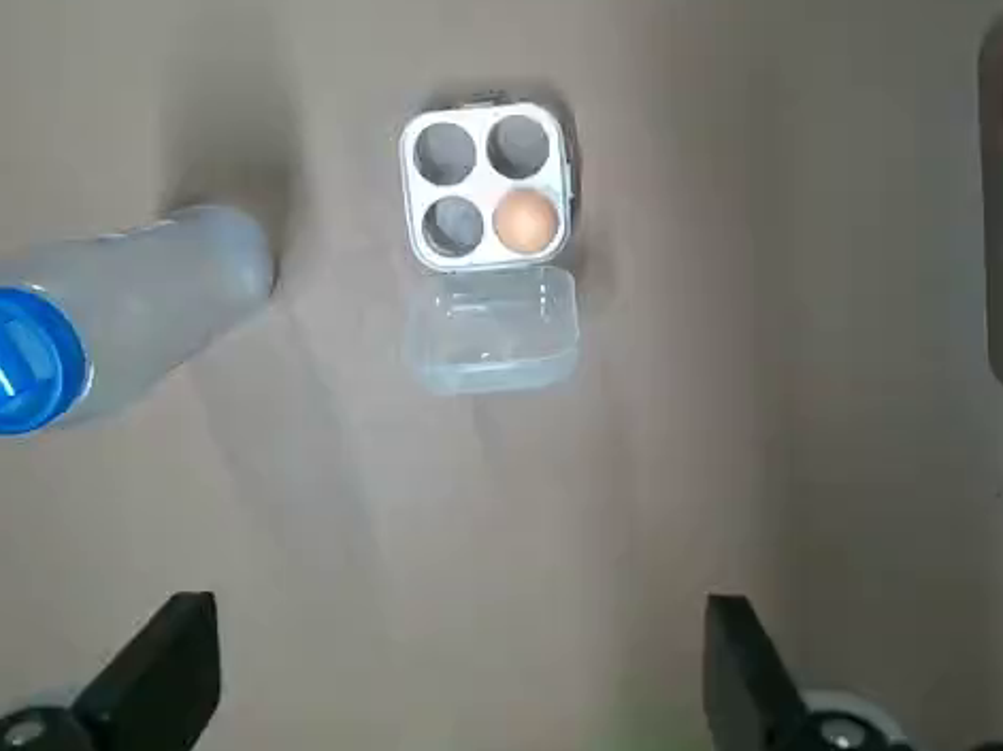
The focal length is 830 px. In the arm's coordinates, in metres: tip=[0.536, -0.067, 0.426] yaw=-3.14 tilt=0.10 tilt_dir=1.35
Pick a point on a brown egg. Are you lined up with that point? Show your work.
Brown egg: at (529, 215)
Where the gripper would land: (521, 280)
Error right in the picture ~ 0.005 m
Error up in the picture ~ 0.043 m
Picture right, in the arm's axes = (cos(yaw), sin(yaw)) = (cos(-3.14), sin(-3.14)) = (-1.000, -0.002)
Picture up, in the arm's axes = (-sin(yaw), cos(yaw)) = (0.002, -1.000)
Move = error right * picture right + error up * picture up = 0.005 * (-1.000, -0.002) + 0.043 * (0.002, -1.000) = (-0.005, -0.043) m
Target = tip + move = (0.536, -0.067) + (-0.005, -0.043) = (0.531, -0.110) m
Distance to move = sqrt((-0.005)**2 + (-0.043)**2) = 0.043 m
Lined up (within 0.02 m)? 0.043 >= 0.02, so no
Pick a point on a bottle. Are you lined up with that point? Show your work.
Bottle: at (73, 326)
Where the gripper would land: (521, 280)
Error right in the picture ~ -0.191 m
Error up in the picture ~ 0.010 m, ignoring height (the point only appears below the landing spot because of the viewpoint)
Picture right, in the arm's axes = (cos(yaw), sin(yaw)) = (cos(-3.14), sin(-3.14)) = (-1.000, -0.002)
Picture up, in the arm's axes = (-sin(yaw), cos(yaw)) = (0.002, -1.000)
Move = error right * picture right + error up * picture up = -0.191 * (-1.000, -0.002) + 0.010 * (0.002, -1.000) = (0.191, -0.010) m
Target = tip + move = (0.536, -0.067) + (0.191, -0.010) = (0.727, -0.077) m
Distance to move = sqrt(0.191**2 + (-0.010)**2) = 0.191 m
Lined up (within 0.02 m)? 0.191 >= 0.02, so no
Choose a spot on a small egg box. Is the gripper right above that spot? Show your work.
Small egg box: at (471, 156)
Where the gripper would land: (521, 280)
Error right in the picture ~ -0.032 m
Error up in the picture ~ 0.079 m
Picture right, in the arm's axes = (cos(yaw), sin(yaw)) = (cos(-3.14), sin(-3.14)) = (-1.000, -0.002)
Picture up, in the arm's axes = (-sin(yaw), cos(yaw)) = (0.002, -1.000)
Move = error right * picture right + error up * picture up = -0.032 * (-1.000, -0.002) + 0.079 * (0.002, -1.000) = (0.032, -0.079) m
Target = tip + move = (0.536, -0.067) + (0.032, -0.079) = (0.568, -0.146) m
Distance to move = sqrt(0.032**2 + (-0.079)**2) = 0.085 m
Lined up (within 0.02 m)? 0.085 >= 0.02, so no
